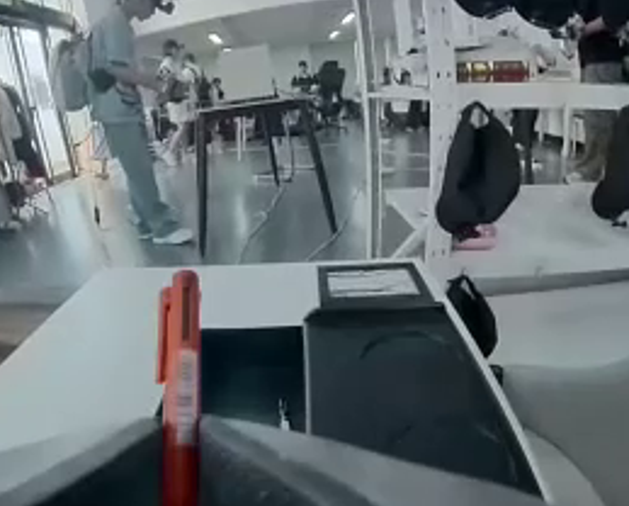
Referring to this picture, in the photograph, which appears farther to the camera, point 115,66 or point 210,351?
point 115,66

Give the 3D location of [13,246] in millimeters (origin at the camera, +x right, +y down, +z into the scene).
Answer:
(-2205, -38, 2103)

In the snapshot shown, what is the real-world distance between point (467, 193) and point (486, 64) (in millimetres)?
264

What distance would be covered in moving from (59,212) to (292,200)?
2.207 m

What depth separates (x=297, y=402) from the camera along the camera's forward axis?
350mm

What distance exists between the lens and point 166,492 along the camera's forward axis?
0.092 meters

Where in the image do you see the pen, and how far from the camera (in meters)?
(173, 478), 0.094 meters

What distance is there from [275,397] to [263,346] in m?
0.054

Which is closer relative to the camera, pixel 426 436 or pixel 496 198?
pixel 426 436

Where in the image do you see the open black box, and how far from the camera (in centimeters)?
[241, 375], 38.0 centimeters

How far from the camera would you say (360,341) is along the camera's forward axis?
1.088 feet

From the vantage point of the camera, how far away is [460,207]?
28.78 inches

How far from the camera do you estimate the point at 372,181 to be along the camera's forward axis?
1.318 m

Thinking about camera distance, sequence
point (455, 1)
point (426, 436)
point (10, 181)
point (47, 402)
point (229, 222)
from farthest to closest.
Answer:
point (10, 181), point (229, 222), point (455, 1), point (47, 402), point (426, 436)

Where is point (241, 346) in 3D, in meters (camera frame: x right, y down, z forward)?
(-0.073, 0.100, 0.378)

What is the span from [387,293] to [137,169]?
5.720ft

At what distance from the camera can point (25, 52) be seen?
322.7 centimetres

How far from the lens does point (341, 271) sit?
0.585 metres

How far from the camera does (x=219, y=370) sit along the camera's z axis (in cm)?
38.5
